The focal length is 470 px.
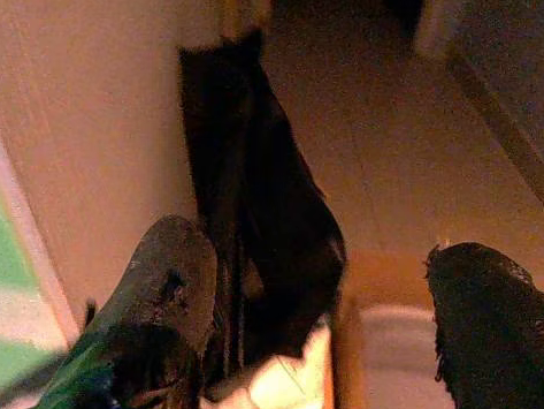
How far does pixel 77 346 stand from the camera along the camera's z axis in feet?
0.214

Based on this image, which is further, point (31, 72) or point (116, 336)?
point (31, 72)

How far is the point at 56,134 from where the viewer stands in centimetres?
23.1

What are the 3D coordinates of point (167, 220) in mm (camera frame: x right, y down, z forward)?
(-21, 3, 93)

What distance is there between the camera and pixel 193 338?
0.235 ft

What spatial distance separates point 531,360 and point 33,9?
0.227m

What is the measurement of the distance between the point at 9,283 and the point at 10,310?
0.062ft

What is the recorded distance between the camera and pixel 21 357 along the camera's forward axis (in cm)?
24.5

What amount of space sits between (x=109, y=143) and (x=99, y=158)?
0.024 meters

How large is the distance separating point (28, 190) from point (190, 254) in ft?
0.492

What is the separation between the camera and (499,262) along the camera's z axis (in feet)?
0.261

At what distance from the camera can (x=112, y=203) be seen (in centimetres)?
32.0

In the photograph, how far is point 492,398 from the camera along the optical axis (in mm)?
69

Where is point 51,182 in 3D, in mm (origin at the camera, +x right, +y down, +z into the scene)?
(-104, -10, 223)

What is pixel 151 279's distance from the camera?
0.242ft

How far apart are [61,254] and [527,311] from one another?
0.725 feet

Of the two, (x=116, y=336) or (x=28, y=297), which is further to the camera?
(x=28, y=297)

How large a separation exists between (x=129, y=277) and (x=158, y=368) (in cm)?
1.9

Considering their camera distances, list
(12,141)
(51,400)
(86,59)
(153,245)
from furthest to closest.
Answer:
(86,59) → (12,141) → (153,245) → (51,400)

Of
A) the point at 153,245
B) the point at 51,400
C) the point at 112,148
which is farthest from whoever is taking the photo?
the point at 112,148

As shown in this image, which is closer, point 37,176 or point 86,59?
point 37,176

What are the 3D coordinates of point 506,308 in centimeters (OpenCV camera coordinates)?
(3.5, 1.6, 6.8)

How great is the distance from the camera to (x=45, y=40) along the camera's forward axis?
0.718ft
